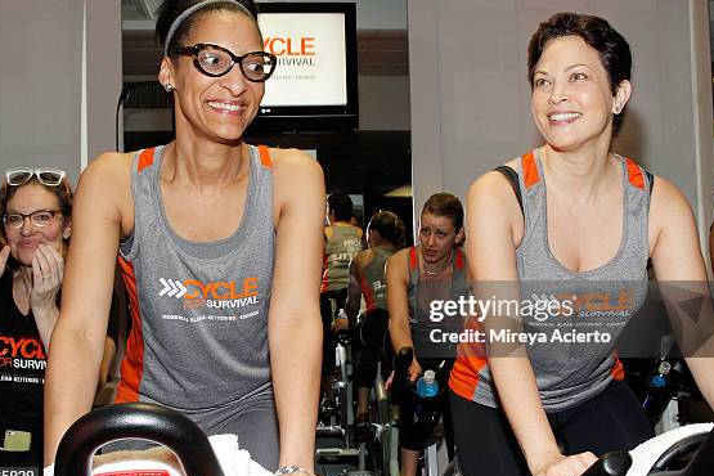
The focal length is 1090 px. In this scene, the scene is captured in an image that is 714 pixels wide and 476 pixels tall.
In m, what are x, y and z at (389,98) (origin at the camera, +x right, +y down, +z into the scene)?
(0.15, -0.67, 5.22)

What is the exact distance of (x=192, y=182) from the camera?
201 centimetres

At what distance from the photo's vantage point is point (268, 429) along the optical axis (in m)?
1.94

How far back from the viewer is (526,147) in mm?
5383

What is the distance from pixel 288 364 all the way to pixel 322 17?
367 centimetres

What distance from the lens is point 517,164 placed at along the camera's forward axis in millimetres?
2265

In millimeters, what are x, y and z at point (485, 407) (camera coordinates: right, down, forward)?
(279, 367, 2373)

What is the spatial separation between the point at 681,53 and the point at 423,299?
1.88 metres

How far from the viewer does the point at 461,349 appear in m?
2.46

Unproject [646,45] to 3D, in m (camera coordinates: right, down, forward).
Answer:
(1.45, -0.96, 5.47)

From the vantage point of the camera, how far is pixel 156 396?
198 centimetres

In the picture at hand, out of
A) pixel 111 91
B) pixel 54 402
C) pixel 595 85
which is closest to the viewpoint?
pixel 54 402

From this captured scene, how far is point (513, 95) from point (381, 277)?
1.16 metres

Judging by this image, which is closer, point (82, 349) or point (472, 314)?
point (82, 349)

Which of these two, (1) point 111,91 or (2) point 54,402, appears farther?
(1) point 111,91

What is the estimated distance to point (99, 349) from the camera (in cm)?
168

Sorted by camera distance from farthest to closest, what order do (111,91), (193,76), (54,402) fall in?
(111,91), (193,76), (54,402)

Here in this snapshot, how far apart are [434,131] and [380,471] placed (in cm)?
163

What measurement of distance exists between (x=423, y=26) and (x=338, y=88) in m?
0.55

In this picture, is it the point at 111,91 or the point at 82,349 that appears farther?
the point at 111,91

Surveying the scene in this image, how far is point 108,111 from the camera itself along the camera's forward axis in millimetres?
5061

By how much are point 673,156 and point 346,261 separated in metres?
1.75

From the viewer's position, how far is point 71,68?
513 centimetres
